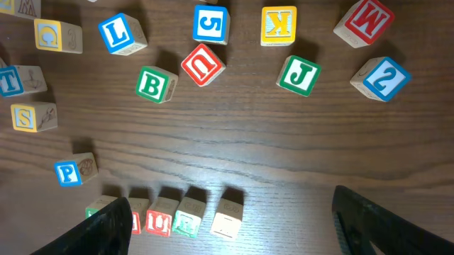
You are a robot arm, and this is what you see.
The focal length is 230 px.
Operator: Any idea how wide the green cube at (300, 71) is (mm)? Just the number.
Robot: 32
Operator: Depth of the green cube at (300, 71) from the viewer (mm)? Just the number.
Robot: 209
